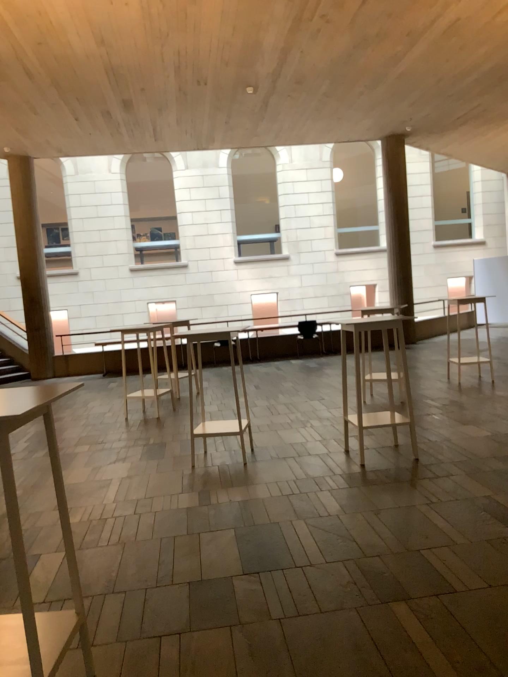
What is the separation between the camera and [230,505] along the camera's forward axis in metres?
3.95

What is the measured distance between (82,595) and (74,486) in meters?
1.83

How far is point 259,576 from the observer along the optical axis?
293 cm

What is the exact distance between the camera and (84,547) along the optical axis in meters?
3.46

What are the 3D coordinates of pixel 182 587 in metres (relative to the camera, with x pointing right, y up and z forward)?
(-0.37, -1.28, 2.88)

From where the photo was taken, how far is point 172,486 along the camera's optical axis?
4445mm

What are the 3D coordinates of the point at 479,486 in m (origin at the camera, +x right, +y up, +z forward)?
(1.54, -1.03, 3.88)

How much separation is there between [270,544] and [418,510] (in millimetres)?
1001

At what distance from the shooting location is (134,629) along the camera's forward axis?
8.36 feet

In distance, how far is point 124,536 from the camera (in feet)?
11.7

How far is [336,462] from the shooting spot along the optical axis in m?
4.67

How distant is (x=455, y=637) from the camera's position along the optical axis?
2.32 m

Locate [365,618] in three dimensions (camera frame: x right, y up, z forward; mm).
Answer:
(484, -1242, 2490)

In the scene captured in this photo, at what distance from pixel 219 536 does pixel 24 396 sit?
1.92 metres

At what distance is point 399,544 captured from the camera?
10.3 feet
